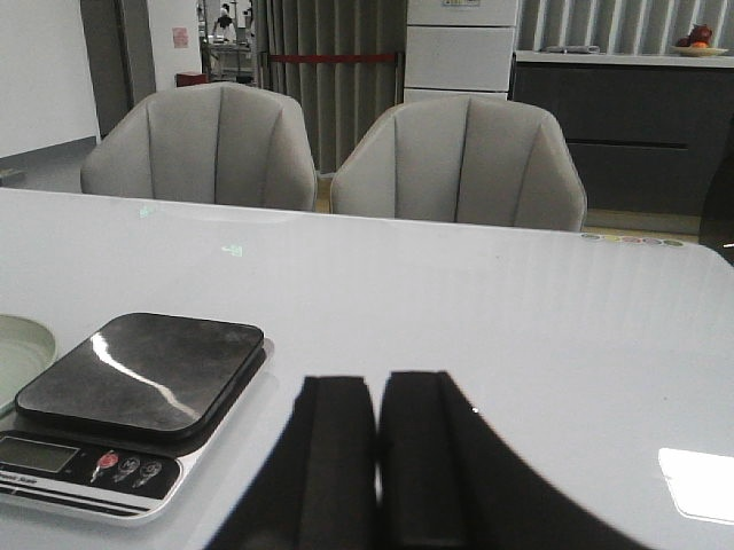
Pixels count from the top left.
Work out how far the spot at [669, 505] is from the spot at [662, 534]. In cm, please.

Best guess: 2.7 centimetres.

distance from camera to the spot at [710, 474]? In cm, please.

38.6 centimetres.

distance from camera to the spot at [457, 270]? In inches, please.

Somewhere near 28.1 inches.

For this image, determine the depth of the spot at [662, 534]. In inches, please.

That's 13.3 inches.

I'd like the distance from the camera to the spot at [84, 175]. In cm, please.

The spot at [84, 175] sits about 117.8 centimetres away.

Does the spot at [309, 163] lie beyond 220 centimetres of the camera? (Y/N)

N

